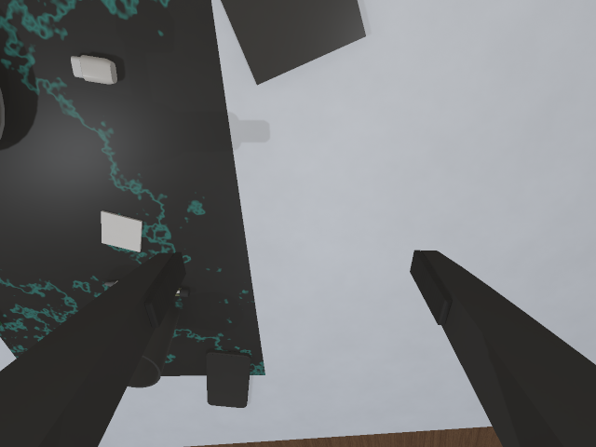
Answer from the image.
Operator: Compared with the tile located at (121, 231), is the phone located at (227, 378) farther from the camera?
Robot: Yes
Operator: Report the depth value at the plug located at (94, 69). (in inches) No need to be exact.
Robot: Maybe 11 inches.
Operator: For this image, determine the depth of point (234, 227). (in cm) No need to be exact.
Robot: Roughly 39 centimetres from the viewpoint.
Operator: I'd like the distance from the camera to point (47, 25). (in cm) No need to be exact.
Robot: Estimated at 28 centimetres.
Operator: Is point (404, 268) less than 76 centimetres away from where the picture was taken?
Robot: Yes
